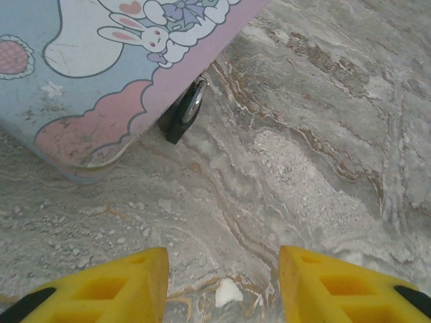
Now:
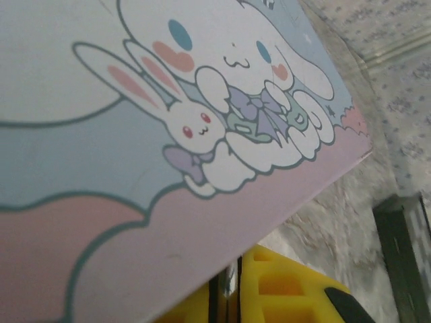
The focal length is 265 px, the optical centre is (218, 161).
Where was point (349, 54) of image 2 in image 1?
out of view
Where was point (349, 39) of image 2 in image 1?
out of view
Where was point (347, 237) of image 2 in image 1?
[402, 179]
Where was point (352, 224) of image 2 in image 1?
[413, 167]
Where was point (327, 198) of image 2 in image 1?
[375, 136]
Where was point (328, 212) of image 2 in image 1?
[375, 149]
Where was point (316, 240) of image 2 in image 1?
[354, 172]
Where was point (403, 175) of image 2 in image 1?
out of view
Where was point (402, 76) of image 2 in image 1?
out of view
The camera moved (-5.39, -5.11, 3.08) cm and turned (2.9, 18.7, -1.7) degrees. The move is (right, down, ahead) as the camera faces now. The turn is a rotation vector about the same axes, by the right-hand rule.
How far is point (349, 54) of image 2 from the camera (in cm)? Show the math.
In image 1: out of view, so can't triangulate
Depth by eye ≈ 52.6 cm
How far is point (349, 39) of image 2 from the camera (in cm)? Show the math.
In image 1: out of view, so can't triangulate
Depth by eye ≈ 57.6 cm
